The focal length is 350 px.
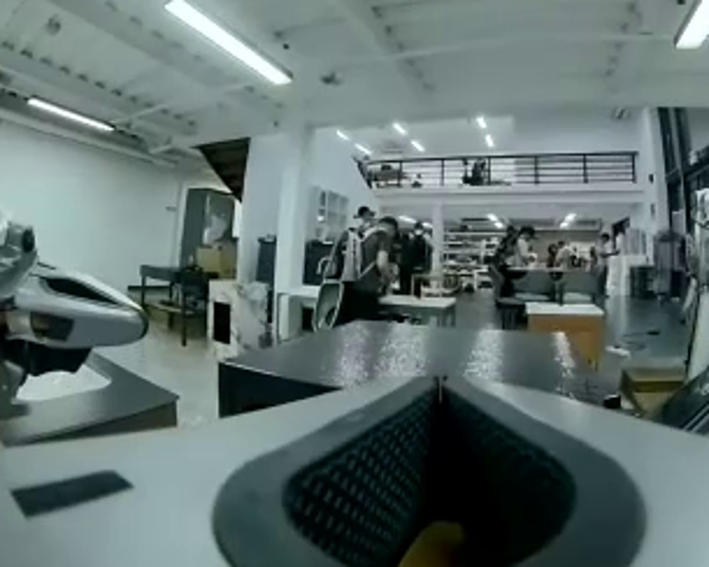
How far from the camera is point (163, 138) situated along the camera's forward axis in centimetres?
501.0

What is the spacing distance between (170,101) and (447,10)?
372.5 cm

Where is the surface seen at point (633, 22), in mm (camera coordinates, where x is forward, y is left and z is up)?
(1514, -1932, 1839)

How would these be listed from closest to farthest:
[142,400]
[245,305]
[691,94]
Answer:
[142,400] → [691,94] → [245,305]

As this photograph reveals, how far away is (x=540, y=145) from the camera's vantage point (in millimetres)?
3770

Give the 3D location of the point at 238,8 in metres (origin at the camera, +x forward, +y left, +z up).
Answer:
(2.234, 1.031, 2.046)

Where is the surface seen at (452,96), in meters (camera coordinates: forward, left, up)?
(3.079, -0.926, 1.877)

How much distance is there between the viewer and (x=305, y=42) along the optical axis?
265.5 centimetres

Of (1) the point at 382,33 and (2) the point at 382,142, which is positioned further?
(2) the point at 382,142

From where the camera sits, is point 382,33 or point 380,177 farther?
point 380,177

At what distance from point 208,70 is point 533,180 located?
395.2 cm

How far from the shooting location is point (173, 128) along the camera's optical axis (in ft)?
15.910

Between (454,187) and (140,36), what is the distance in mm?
3725

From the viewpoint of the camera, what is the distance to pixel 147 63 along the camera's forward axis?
10.333 ft

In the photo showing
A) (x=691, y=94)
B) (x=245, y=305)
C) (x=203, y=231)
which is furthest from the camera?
(x=203, y=231)

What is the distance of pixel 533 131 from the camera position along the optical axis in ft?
12.396

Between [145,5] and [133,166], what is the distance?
3305 mm

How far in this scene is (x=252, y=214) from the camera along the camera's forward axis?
452.2 cm

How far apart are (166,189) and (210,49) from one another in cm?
307.9

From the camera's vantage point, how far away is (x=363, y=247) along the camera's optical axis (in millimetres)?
2823

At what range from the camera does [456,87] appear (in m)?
3.027

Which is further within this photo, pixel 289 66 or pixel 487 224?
pixel 487 224

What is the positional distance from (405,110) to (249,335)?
2.923m
